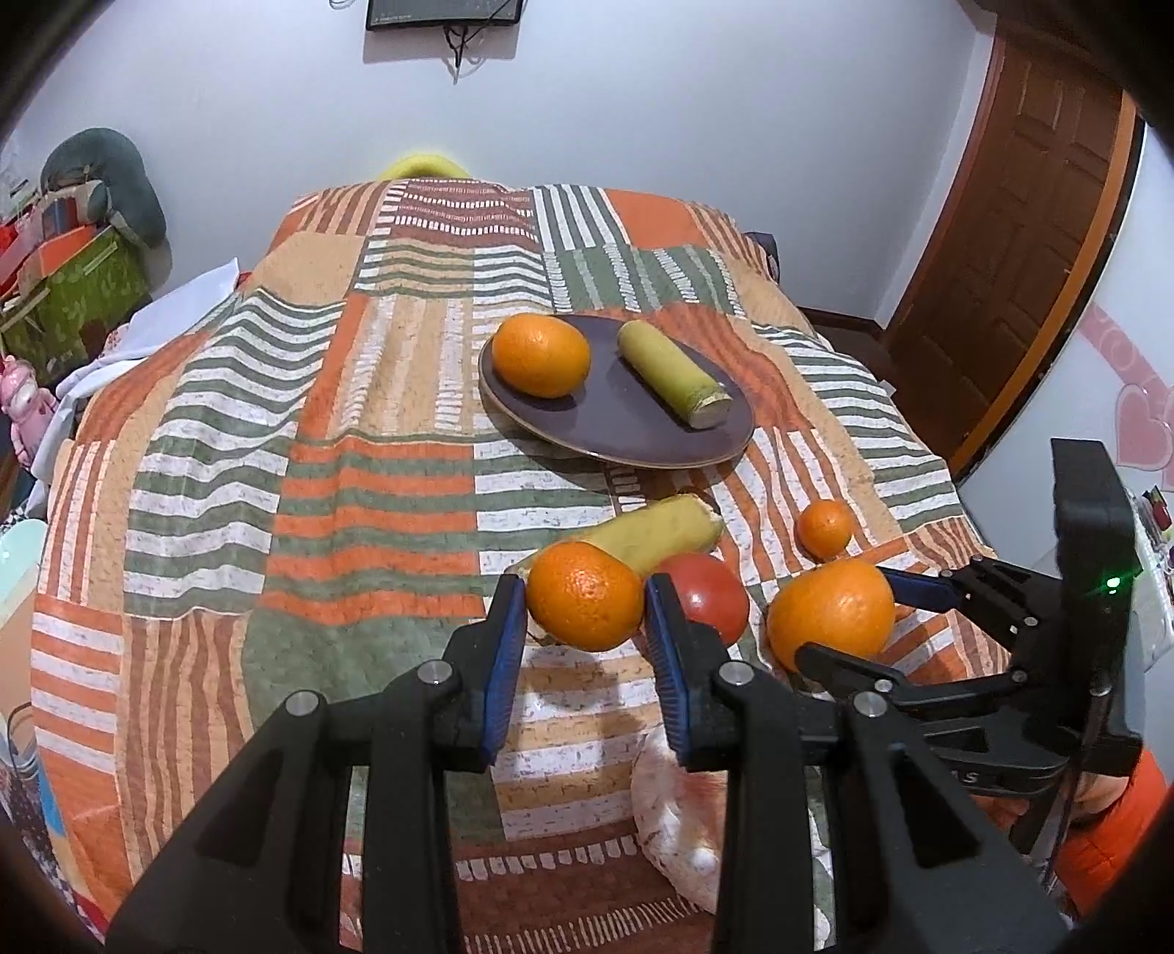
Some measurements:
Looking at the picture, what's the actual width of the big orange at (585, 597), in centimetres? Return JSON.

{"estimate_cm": 3.3}

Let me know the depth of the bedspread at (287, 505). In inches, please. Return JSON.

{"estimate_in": 8.1}

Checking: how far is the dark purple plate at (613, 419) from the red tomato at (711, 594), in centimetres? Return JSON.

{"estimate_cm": 15.1}

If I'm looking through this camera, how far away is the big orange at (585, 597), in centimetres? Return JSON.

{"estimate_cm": 11.3}

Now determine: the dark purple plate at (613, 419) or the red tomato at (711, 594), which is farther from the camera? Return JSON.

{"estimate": "dark purple plate"}

